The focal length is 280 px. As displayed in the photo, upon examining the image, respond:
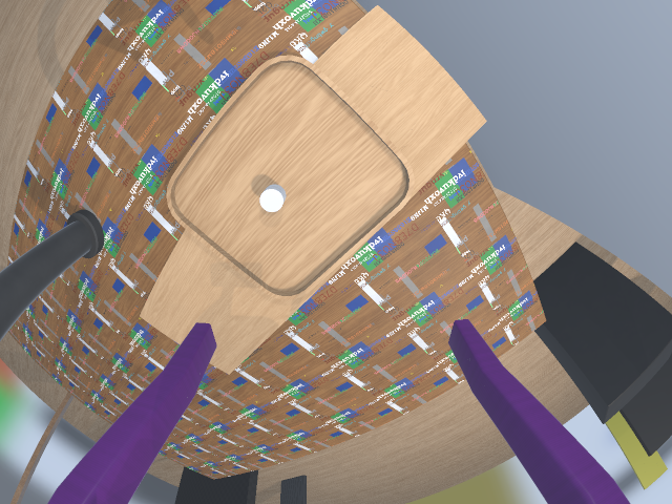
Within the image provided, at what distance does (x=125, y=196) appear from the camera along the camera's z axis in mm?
366

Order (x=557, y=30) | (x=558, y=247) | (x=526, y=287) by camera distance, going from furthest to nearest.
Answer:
(x=558, y=247) → (x=526, y=287) → (x=557, y=30)

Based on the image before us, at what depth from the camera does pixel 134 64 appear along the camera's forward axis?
27.8 cm

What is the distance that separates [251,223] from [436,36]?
700 millimetres

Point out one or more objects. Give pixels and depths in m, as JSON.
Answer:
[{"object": "tray", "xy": [298, 155], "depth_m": 0.358}, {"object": "cylinder", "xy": [272, 197], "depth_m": 0.353}]

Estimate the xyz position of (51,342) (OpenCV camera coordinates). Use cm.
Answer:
(-85.0, 27.2, 51.1)

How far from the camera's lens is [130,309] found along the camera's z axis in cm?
46.0

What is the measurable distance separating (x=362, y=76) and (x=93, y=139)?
0.431m

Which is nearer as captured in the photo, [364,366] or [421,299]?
[421,299]

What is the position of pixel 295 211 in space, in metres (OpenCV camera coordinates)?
(-0.057, -0.057, 0.392)

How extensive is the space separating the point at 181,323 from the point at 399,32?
601 mm

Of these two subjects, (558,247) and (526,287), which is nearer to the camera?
(526,287)

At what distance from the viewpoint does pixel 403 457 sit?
213.8 cm

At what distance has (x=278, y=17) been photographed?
0.906ft

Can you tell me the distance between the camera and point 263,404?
59.4cm

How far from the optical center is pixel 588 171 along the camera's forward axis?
1.407ft

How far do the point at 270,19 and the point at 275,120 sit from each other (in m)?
0.146

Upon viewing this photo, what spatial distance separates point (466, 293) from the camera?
478mm
